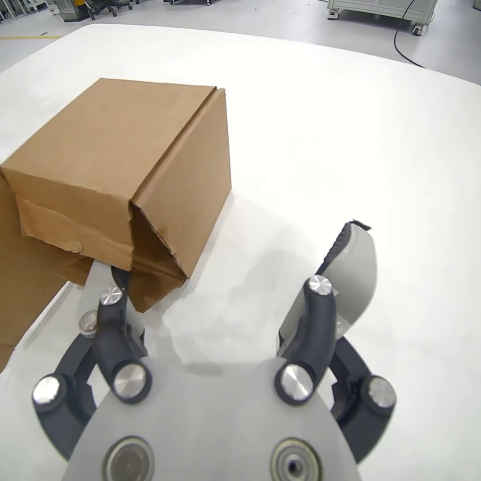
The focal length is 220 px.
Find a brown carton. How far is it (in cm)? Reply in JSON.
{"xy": [124, 179], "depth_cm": 7.4}
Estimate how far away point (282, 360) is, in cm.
6.1
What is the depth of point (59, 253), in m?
0.120
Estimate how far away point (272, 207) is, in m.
0.156
